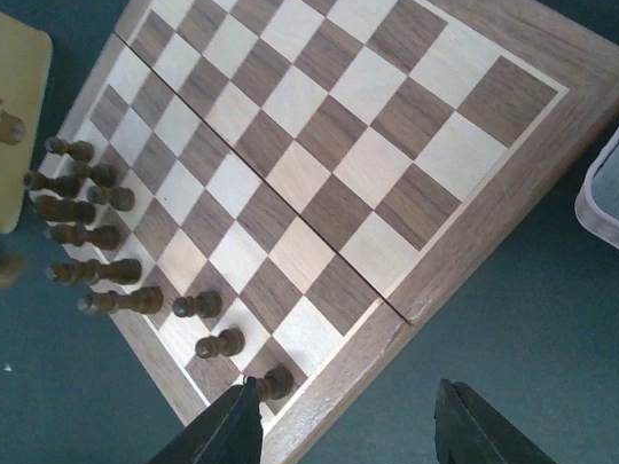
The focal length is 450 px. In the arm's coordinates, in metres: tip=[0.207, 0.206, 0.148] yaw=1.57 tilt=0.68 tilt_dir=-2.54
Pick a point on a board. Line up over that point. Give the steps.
Board: pixel (324, 141)
Where the gripper would land: (463, 342)
Gap right in the picture: about -0.063 m
Gap up in the picture: about 0.102 m
Picture right, in the arm's axes = (cos(yaw), sin(yaw)) = (cos(1.57), sin(1.57)) = (0.001, 1.000)
Picture up, in the arm's axes = (-sin(yaw), cos(yaw)) = (-1.000, 0.001)
Move = gap right * picture right + gap up * picture up = -0.063 * (0.001, 1.000) + 0.102 * (-1.000, 0.001) = (-0.102, -0.063) m
Target = tip + move = (0.207, 0.206) + (-0.102, -0.063) = (0.105, 0.143) m
Distance to move = sqrt((-0.102)^2 + (-0.063)^2) = 0.120 m
Lined up to begin with (within 0.02 m)? 0.120 >= 0.02, so no
